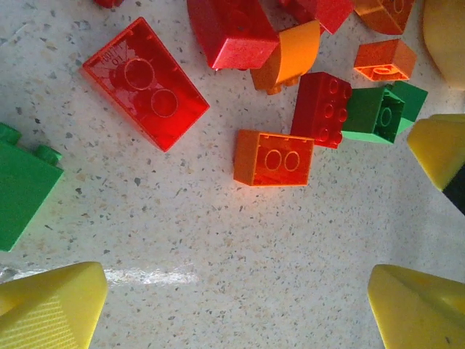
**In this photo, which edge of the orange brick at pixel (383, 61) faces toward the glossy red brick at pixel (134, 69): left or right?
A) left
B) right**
A)

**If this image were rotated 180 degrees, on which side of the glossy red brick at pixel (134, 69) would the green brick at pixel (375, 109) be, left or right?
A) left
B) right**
A)

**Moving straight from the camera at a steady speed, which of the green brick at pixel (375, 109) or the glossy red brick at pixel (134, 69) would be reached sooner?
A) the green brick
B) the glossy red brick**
B)

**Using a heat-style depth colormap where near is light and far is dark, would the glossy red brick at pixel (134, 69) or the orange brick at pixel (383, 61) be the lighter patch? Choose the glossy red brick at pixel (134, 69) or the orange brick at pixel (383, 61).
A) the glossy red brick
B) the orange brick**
A)

